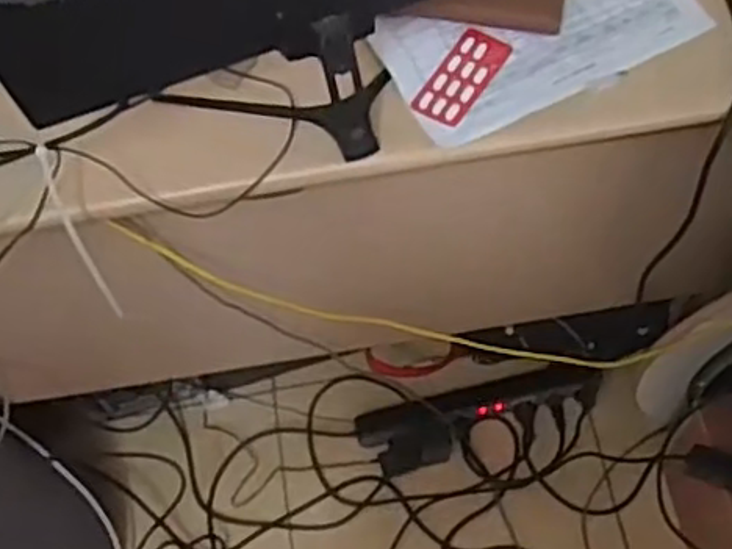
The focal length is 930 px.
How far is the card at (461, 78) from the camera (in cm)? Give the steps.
Edges: (495, 36), (429, 121)
True span ≈ 9.9 cm
Apparent span = sqrt((495 - 429)^2 + (121 - 36)^2) = 108 px
Depth = focal length * true span / apparent span = 930 * 9.9 / 108 = 85.2 cm
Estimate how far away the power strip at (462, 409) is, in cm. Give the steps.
Edges: (354, 432), (594, 371)
True span ≈ 38.9 cm
Apparent span = sqrt((594 - 354)^2 + (432 - 371)^2) = 248 px
Depth = focal length * true span / apparent span = 930 * 38.9 / 248 = 145.9 cm
